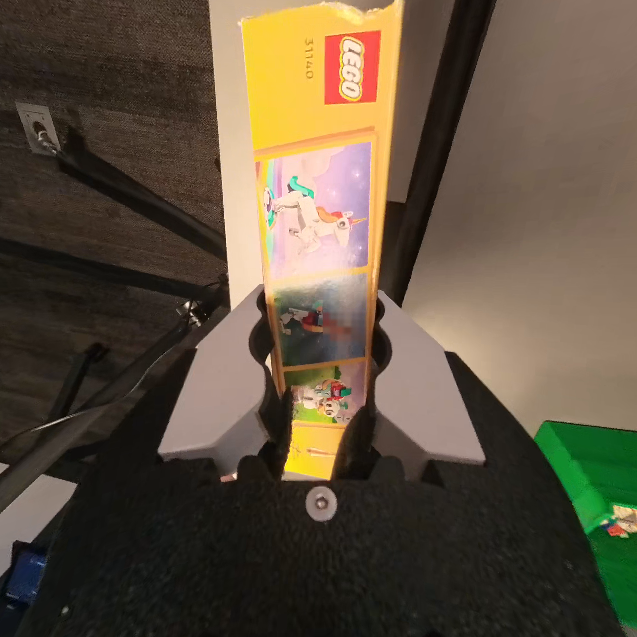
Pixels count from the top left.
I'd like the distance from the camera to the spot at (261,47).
0.078 meters
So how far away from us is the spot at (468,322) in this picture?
0.260 meters
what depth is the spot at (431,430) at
0.067 meters
